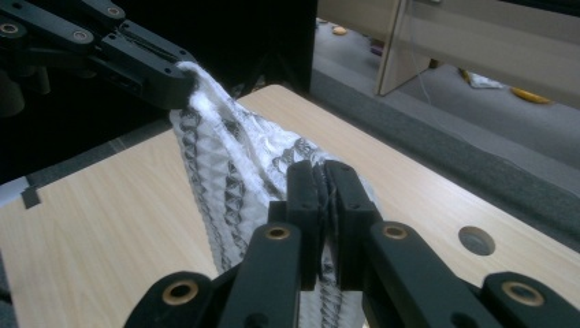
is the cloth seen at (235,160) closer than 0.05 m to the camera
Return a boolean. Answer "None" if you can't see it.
false
